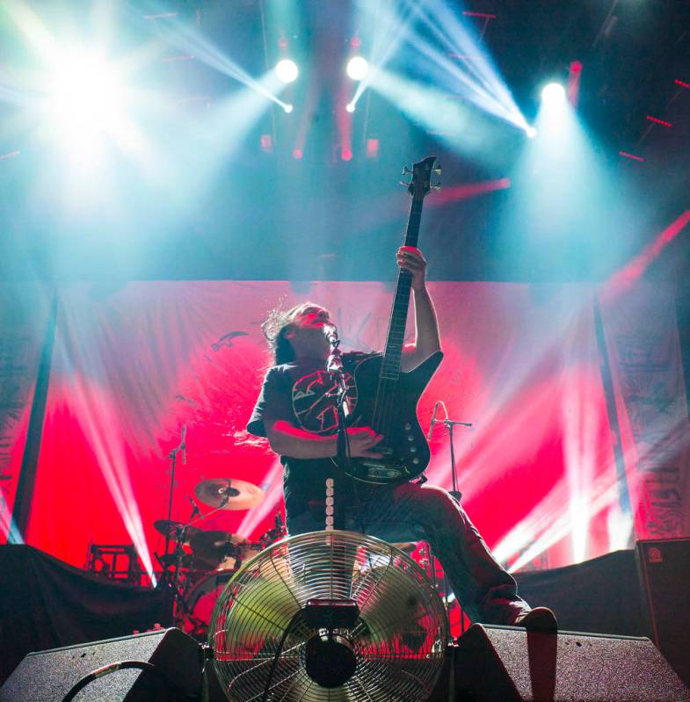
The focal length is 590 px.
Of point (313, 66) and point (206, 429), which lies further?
point (206, 429)

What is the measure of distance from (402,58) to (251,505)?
13.8ft

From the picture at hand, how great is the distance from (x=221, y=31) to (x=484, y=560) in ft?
15.2

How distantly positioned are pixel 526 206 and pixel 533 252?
0.69 m

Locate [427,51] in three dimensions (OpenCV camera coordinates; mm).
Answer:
(695, -2523, 5000)

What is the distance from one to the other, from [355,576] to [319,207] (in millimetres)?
5605

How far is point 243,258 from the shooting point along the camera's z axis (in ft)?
23.1

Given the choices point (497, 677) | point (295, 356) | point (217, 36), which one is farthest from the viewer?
point (217, 36)

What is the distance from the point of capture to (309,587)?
1.32m

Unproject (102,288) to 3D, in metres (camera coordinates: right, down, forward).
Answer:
(-2.76, -0.71, 6.77)

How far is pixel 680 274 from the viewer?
679 centimetres

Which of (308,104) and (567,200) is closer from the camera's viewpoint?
(308,104)

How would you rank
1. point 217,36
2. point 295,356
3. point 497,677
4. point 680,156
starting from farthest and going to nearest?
point 680,156 → point 217,36 → point 295,356 → point 497,677

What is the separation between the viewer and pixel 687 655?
269 cm

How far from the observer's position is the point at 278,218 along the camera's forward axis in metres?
6.67

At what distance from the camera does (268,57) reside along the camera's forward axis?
16.7 ft

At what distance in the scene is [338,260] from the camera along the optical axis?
6.98 meters

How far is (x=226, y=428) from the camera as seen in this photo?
6125 millimetres

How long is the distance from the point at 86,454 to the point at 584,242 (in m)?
5.86

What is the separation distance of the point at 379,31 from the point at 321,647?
4836 millimetres

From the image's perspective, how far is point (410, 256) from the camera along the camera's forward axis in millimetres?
2363

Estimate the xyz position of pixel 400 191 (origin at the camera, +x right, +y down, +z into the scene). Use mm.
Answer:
(592, -1700, 6348)

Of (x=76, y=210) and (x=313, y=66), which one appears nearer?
(x=313, y=66)
